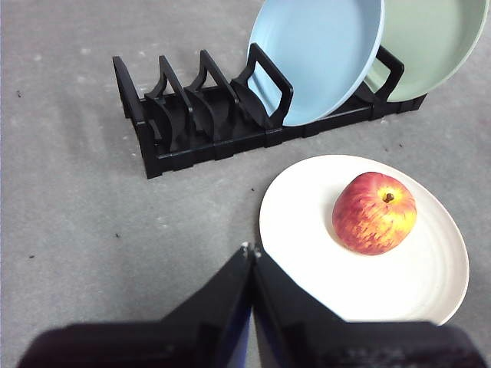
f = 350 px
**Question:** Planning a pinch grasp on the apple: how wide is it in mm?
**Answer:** 68 mm

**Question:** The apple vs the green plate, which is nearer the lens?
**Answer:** the apple

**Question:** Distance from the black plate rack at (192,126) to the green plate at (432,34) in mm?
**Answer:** 335 mm

